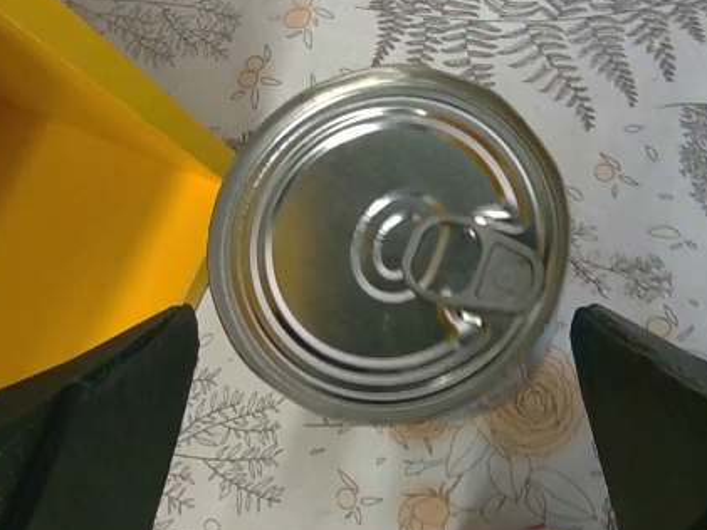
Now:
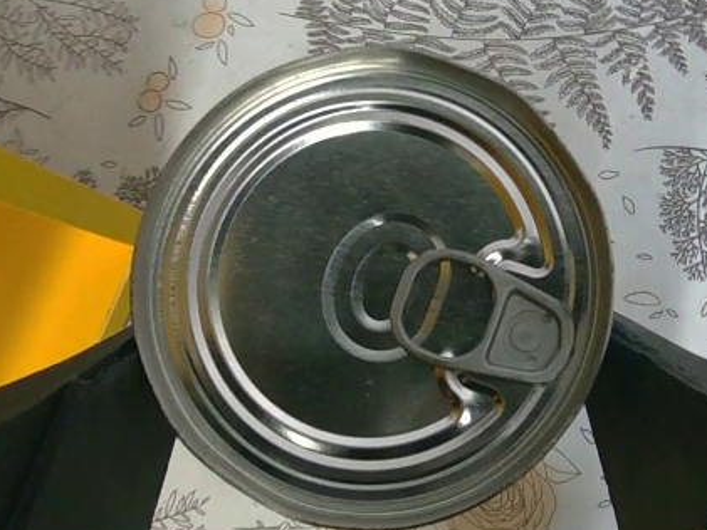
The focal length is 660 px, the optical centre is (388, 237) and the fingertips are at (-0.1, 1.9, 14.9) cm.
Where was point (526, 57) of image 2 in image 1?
[562, 34]
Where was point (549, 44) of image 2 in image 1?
[583, 23]
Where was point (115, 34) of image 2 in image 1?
[222, 28]
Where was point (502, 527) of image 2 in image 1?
[536, 428]
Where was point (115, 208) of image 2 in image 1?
[215, 163]
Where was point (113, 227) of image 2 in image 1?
[214, 174]
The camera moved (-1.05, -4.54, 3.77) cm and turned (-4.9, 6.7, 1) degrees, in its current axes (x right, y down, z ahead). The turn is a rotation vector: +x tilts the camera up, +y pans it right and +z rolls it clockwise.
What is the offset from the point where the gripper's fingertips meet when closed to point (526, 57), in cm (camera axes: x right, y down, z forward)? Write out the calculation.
Same point in image 1: (562, 34)
Lens distortion: small
With the camera's turn undone = (562, 34) rotated by (4.9, -6.7, -1) degrees = (481, -26)
Disparity in y = -26 - 57 = -83 px
Pixels from centre = -26 - 237 = -263 px
Depth = (focal length · move down - pixels from centre · move ahead) / disparity = (660 · (-4.54) - (-263) · 3.77) / (-83) = (-2996.4 - (-991.51)) / (-83) = -2004.89 / (-83) = 24.2 cm
Right of the camera = (x - centre x) · depth / focal length = (526 - 388) · 24.2 / 660 = 5.1 cm
Down from the camera = (y - centre y) · depth / focal length = (57 - 237) · 24.2 / 660 = -6.6 cm
From the fingertips = (right, down, depth) - fingertips = (5.1, -6.6, 24.2) - (-0.1, 1.9, 14.9) = (5.2, -8.5, 9.3) cm
Between the fingers? no
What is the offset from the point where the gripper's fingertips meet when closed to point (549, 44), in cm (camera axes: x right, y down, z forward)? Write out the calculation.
Same point in image 1: (583, 23)
Lens distortion: small
With the camera's turn undone = (583, 23) rotated by (4.9, -6.7, -1) degrees = (502, -37)
Disparity in y = -37 - 44 = -81 px
Pixels from centre = -37 - 237 = -274 px
Depth = (focal length · move down - pixels from centre · move ahead) / disparity = (660 · (-4.54) - (-274) · 3.77) / (-81) = (-2996.4 - (-1032.98)) / (-81) = -1963.42 / (-81) = 24.2 cm
Right of the camera = (x - centre x) · depth / focal length = (549 - 388) · 24.2 / 660 = 5.9 cm
Down from the camera = (y - centre y) · depth / focal length = (44 - 237) · 24.2 / 660 = -7.1 cm
From the fingertips = (right, down, depth) - fingertips = (5.9, -7.1, 24.2) - (-0.1, 1.9, 14.9) = (6.0, -9.0, 9.3) cm
Between the fingers? no
